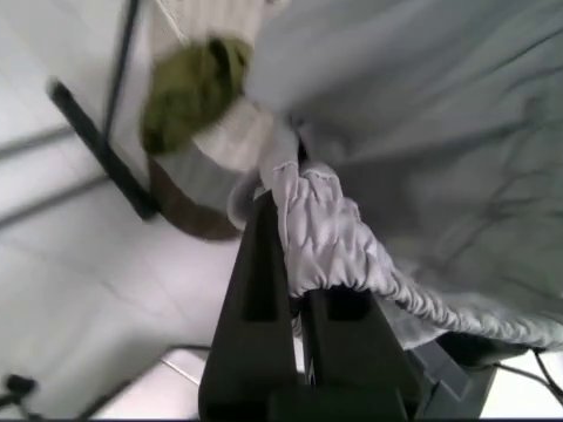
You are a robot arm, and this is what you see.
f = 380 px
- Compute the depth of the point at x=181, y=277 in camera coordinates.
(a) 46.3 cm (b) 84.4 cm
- (b) 84.4 cm
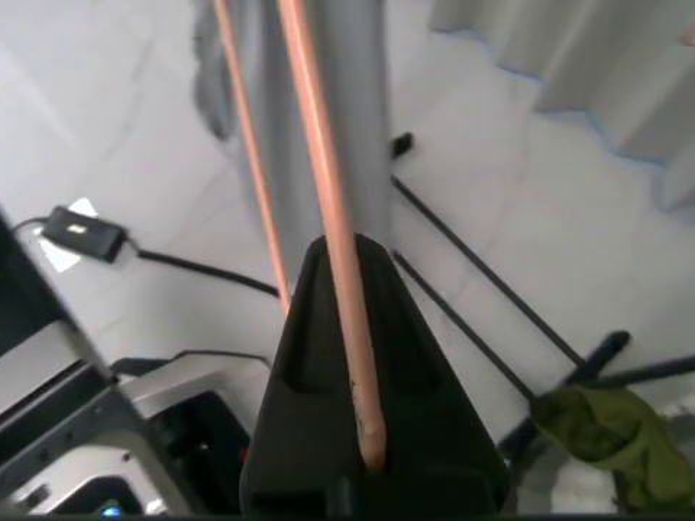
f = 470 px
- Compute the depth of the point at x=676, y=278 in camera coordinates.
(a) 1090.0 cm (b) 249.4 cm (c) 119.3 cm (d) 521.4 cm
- (c) 119.3 cm
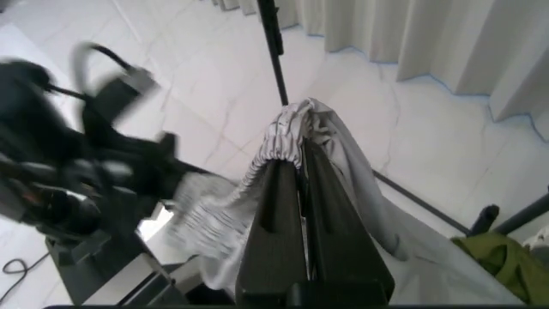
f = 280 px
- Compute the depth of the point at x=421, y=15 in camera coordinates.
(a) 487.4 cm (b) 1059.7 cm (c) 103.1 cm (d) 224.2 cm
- (c) 103.1 cm
